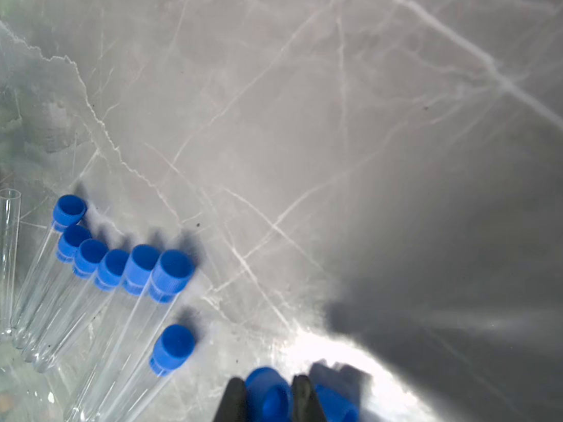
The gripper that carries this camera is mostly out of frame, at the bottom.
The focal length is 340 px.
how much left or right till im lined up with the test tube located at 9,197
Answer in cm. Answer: left: 21.3
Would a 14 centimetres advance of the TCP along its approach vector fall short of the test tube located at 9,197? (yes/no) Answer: Yes.
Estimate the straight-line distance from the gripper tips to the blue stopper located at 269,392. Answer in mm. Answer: 8
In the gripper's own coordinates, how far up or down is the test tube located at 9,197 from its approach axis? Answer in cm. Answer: down: 4.0
